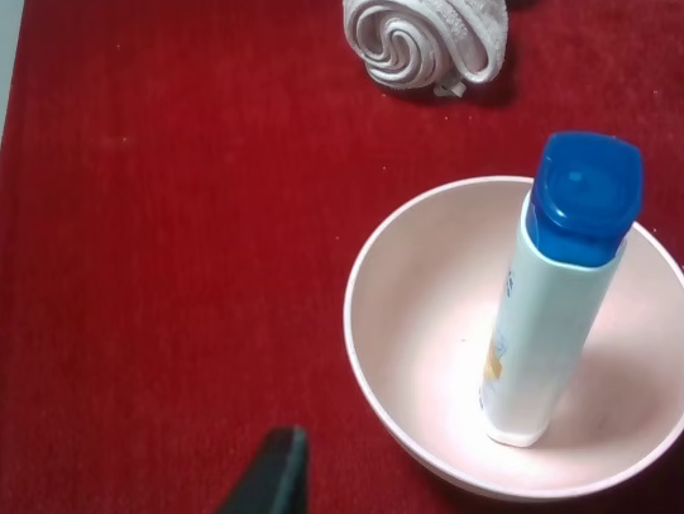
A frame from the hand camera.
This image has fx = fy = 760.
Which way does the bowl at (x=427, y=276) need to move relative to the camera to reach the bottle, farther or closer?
closer
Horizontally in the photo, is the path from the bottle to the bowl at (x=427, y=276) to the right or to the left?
left
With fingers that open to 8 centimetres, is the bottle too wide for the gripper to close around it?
no
